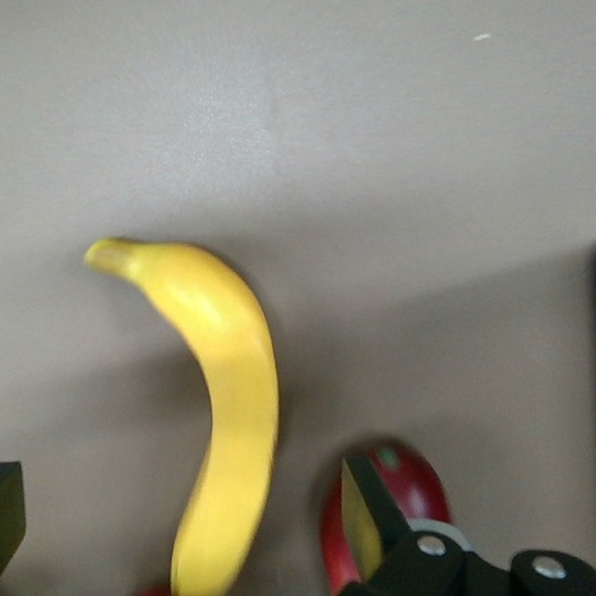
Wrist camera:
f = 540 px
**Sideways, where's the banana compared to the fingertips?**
right 5 millimeters

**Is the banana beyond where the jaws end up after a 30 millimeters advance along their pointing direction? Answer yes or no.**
yes

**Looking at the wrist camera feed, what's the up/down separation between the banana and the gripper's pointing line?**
up 40 millimeters

